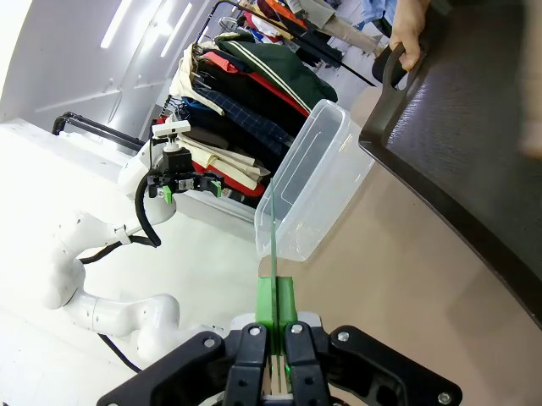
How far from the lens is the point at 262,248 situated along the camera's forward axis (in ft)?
1.984

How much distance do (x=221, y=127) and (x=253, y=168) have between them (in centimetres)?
32.8

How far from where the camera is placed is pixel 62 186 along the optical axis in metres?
1.621

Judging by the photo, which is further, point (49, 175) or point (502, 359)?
point (49, 175)

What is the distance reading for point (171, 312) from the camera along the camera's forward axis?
828 mm

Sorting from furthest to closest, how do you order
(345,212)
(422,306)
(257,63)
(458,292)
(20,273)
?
(20,273) → (257,63) → (345,212) → (422,306) → (458,292)

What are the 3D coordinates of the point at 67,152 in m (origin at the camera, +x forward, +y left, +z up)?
(1.626, 1.306, 0.370)

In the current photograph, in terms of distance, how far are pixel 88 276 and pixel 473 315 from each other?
7.647 ft

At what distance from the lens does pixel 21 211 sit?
65.21 inches

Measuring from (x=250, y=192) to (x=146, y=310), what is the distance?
1.276 m

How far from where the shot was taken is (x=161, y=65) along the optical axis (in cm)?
458.8

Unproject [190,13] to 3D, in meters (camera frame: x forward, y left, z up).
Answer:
(4.283, 1.377, 3.339)

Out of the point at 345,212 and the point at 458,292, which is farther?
the point at 345,212

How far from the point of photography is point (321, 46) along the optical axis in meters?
2.763

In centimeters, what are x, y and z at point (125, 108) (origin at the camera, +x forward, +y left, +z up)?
(400.2, 215.9, 150.9)

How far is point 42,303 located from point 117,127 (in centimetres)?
402.1

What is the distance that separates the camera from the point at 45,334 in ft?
7.162

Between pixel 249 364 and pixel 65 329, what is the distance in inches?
116.31

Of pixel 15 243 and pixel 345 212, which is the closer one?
pixel 345 212

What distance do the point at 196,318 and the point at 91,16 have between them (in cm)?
262.0

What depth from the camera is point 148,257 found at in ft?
6.270

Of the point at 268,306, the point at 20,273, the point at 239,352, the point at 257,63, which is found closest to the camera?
the point at 239,352

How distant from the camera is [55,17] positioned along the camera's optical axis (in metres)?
1.412
